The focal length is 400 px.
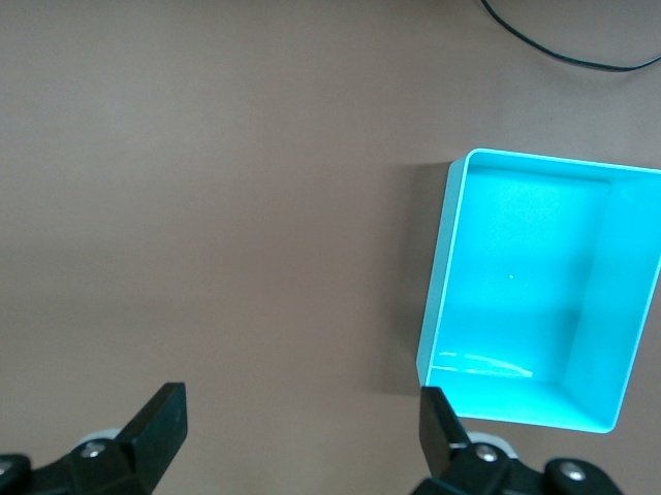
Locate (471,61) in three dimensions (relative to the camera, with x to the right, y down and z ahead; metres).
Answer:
(0.178, -0.241, 0.509)

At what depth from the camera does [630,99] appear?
1.684 feet

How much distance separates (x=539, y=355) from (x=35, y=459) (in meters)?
0.794

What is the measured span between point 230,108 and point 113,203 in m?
0.211

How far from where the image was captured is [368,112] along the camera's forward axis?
0.523m

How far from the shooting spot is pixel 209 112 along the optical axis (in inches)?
20.73

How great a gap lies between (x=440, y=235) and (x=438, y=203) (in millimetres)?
45

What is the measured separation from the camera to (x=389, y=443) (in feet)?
2.008

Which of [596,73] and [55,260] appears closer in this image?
[596,73]

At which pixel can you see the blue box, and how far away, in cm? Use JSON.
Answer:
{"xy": [439, 309], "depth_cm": 46.4}

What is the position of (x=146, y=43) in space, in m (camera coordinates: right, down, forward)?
(-0.242, -0.266, 0.512)

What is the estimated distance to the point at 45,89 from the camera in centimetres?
52.5

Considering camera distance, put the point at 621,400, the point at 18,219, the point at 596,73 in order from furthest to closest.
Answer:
the point at 18,219 > the point at 596,73 > the point at 621,400

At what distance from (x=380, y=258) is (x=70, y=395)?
0.517 m

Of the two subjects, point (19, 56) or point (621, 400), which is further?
point (19, 56)

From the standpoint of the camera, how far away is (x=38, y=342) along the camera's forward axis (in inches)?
23.31

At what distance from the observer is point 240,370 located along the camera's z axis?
594 mm

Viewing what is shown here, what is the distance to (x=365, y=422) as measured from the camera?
0.606 meters
